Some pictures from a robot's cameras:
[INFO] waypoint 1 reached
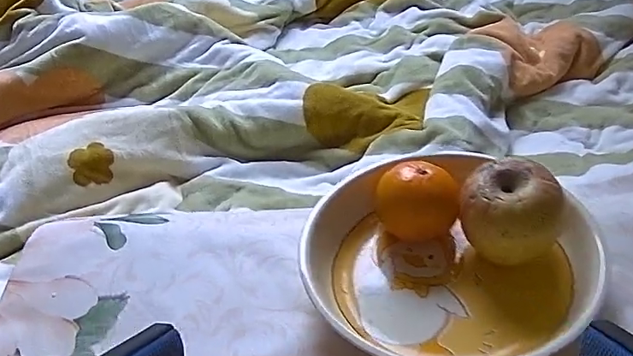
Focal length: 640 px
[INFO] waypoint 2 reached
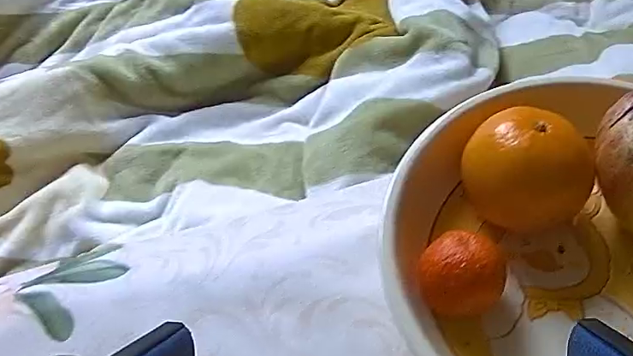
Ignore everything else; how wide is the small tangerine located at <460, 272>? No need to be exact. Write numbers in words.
Four centimetres

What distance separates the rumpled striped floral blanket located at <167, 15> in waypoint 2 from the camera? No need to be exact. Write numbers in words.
Sixty-seven centimetres

